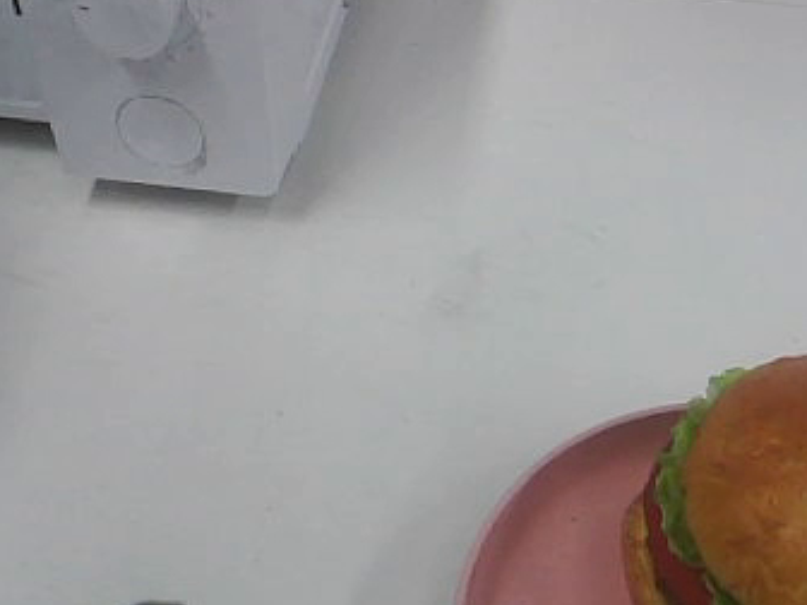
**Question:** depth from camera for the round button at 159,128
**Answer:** 49.4 centimetres

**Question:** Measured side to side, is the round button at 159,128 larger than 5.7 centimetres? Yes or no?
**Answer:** no

